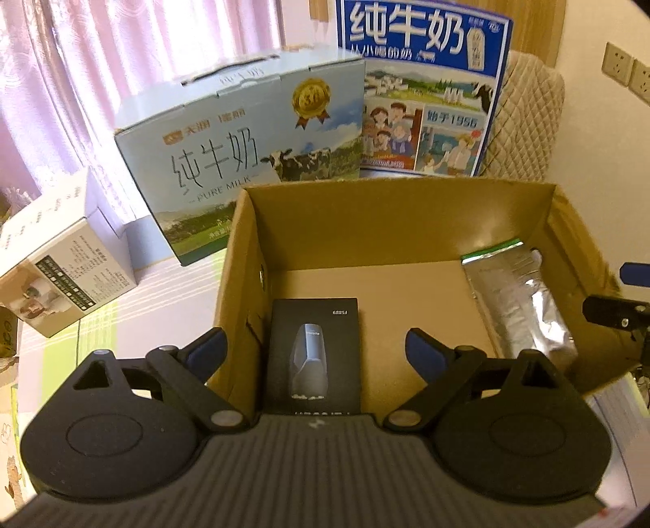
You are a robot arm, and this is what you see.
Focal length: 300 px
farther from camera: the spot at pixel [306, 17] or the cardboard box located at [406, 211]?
the spot at pixel [306, 17]
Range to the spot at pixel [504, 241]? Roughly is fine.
about 32 centimetres
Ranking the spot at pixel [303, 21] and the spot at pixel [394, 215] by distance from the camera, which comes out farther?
the spot at pixel [303, 21]
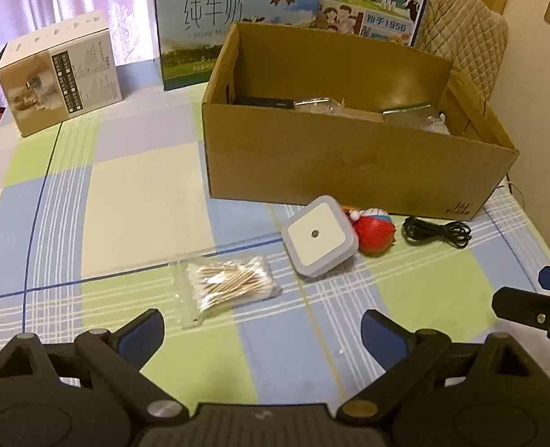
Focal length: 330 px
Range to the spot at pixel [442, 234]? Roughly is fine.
about 36 centimetres
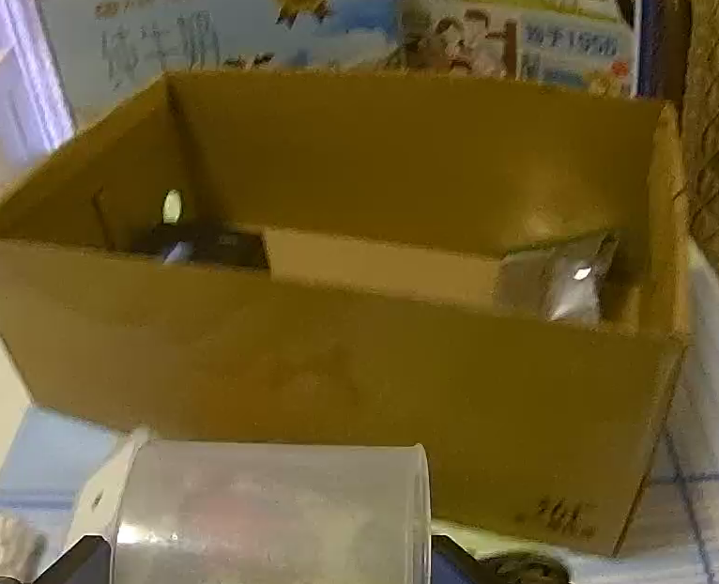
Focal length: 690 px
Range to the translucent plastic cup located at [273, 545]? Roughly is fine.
about 13 centimetres
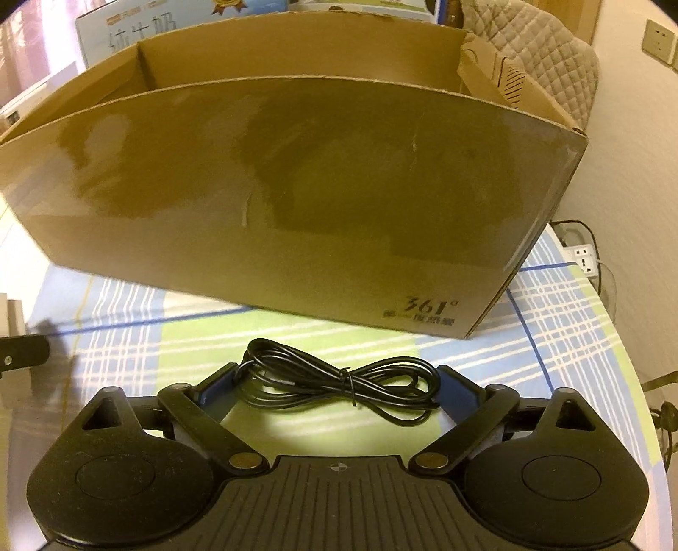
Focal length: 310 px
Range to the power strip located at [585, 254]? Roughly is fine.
about 52 centimetres
